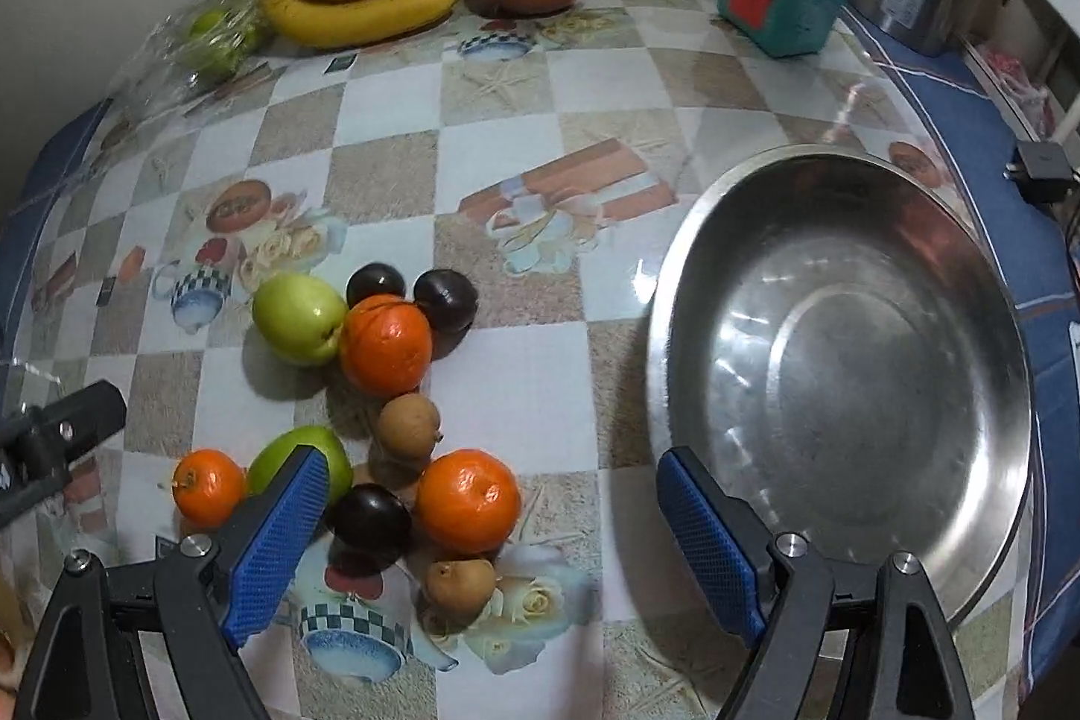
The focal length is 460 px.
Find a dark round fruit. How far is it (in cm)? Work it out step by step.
Pixel: (444, 294)
Edges: (429, 270), (466, 328)
Size in the image = √((466 - 429)² + (328 - 270)²) = 69 px
Real size ≈ 2.8 cm
Distance = focal length · real size / size in the image = 460 · 2.8 / 69 = 18.7 cm
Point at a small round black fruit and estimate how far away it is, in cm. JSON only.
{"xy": [369, 516], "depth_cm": 15.3}
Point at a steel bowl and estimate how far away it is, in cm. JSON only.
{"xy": [836, 358], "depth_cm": 16.3}
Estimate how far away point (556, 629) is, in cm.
14.6
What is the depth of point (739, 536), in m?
0.074
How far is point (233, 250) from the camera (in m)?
0.235
